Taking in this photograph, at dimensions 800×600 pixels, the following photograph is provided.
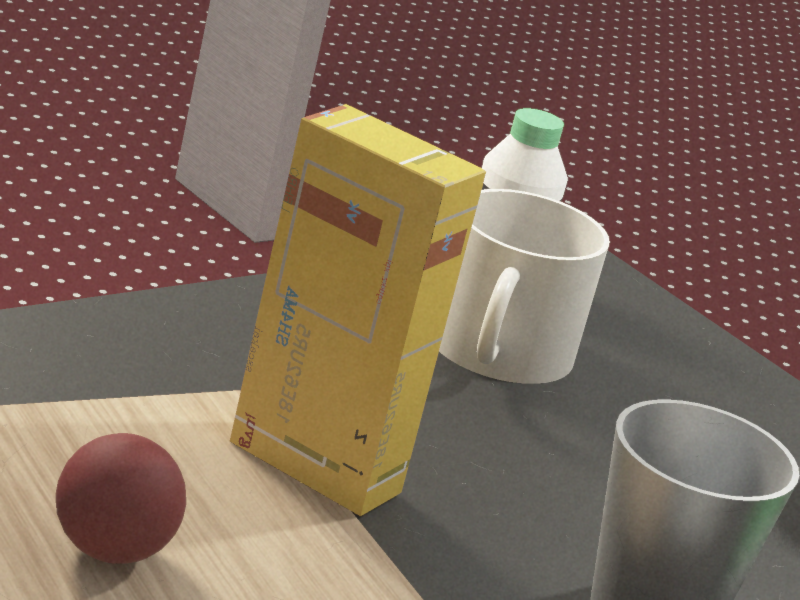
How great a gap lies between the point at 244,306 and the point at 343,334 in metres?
0.21

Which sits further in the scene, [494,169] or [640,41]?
[640,41]

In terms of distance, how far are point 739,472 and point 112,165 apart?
2041 millimetres

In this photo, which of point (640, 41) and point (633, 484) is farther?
point (640, 41)

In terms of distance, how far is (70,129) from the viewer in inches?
121.59

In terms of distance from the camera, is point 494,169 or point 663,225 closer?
point 494,169

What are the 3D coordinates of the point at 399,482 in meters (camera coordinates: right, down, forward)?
(0.000, 0.092, 1.110)

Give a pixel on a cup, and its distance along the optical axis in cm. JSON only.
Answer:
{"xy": [680, 520], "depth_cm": 100.1}

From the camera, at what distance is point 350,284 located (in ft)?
3.46

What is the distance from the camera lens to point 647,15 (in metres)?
4.19

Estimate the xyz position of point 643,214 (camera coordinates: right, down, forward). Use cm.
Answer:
(36.3, -12.7, 328.8)

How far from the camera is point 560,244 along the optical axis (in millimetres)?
1307

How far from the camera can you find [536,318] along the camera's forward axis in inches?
48.91

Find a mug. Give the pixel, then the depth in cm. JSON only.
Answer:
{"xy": [522, 291], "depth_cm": 123.4}

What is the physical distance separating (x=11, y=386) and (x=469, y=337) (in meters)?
0.27

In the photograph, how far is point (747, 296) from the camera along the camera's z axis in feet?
10.18

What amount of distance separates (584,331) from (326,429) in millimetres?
298

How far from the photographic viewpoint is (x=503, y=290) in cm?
120.7

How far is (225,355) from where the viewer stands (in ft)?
3.97
